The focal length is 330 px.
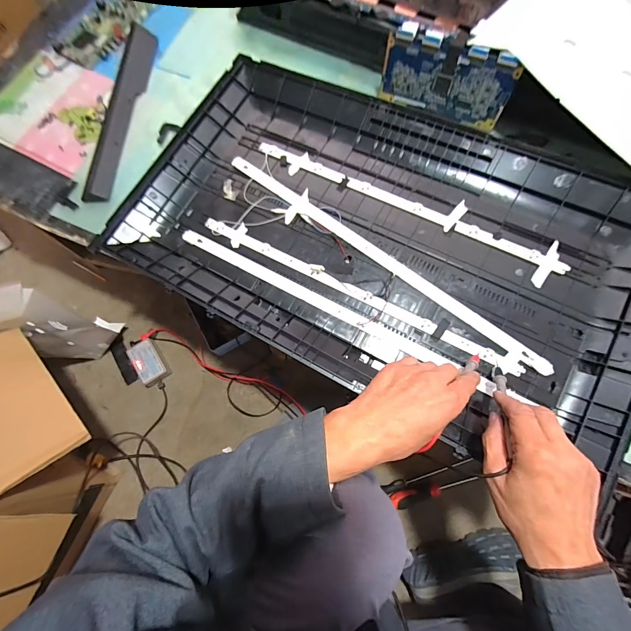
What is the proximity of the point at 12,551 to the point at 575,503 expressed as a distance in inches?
27.47

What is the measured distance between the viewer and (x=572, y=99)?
0.491 m

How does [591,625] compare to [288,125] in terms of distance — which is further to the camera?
[288,125]

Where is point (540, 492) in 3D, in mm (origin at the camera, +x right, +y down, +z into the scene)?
(188, 149, 275)

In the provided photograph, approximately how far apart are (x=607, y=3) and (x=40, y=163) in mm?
978

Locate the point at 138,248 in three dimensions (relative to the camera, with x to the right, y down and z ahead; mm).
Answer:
(-273, -103, 497)

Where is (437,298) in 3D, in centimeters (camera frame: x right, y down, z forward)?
(16.6, -2.2, 45.4)

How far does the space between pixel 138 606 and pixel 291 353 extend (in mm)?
271

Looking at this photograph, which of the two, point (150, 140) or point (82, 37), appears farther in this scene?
point (82, 37)

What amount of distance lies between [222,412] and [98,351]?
31.4 cm

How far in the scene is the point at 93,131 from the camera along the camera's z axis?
1.911 ft

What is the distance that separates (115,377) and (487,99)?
35.00 inches

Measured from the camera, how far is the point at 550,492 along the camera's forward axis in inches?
10.71

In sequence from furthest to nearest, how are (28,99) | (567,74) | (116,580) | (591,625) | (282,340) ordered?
(28,99) → (567,74) → (282,340) → (591,625) → (116,580)

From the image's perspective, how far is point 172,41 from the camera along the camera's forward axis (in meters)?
0.650

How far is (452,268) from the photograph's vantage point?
0.468m

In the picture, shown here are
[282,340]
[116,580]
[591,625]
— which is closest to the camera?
[116,580]

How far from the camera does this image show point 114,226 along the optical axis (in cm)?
49.5

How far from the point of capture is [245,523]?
272 mm

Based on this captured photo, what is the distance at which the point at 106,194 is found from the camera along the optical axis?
542 mm

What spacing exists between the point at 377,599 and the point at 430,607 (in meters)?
0.424

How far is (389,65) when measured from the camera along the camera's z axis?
53.9cm

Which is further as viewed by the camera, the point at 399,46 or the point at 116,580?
the point at 399,46
